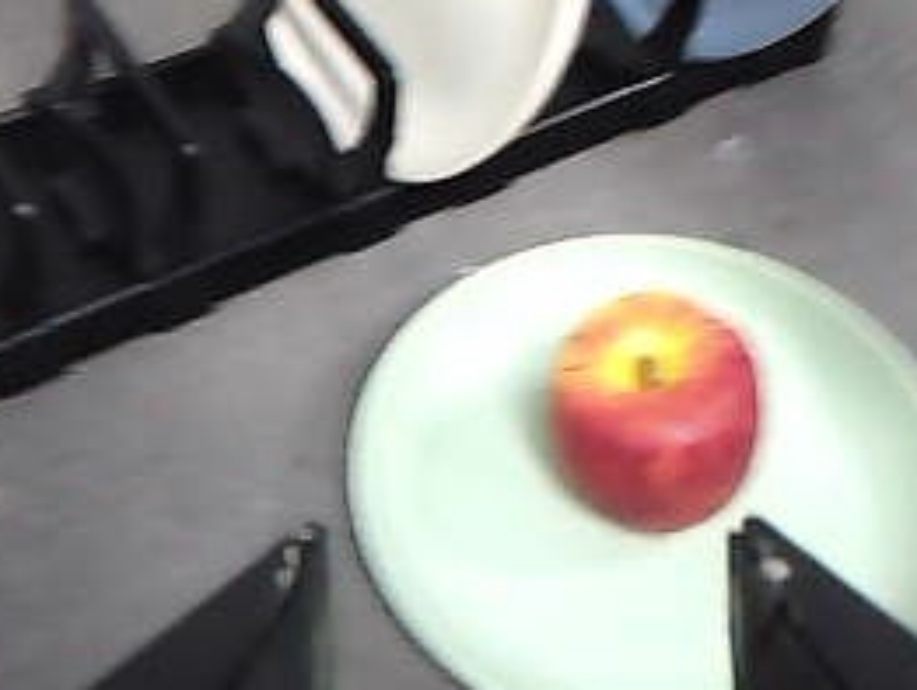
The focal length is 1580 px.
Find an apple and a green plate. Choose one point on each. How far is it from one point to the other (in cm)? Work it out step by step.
Apple: at (652, 376), depth ~ 49.4 cm
Green plate: at (582, 621), depth ~ 50.4 cm
Gap across the image ~ 8.1 cm
Depth gap = 50.4 - 49.4 = 1.0 cm
Straight-line distance = sqrt(gap across the image**2 + depth gap**2) = sqrt(8.1**2 + 1.0**2) = 8.2 cm
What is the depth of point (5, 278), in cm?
55.4
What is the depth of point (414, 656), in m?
0.498
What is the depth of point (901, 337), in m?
0.597
